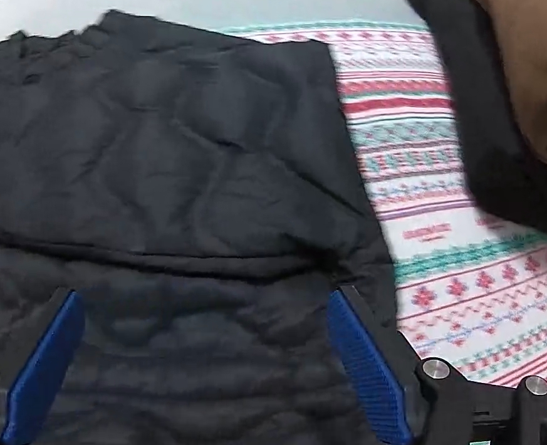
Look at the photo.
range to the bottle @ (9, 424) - No bottle in view
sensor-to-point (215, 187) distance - 24 centimeters
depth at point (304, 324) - 21 centimeters
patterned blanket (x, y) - (488, 282)
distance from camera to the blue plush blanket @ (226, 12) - Not found
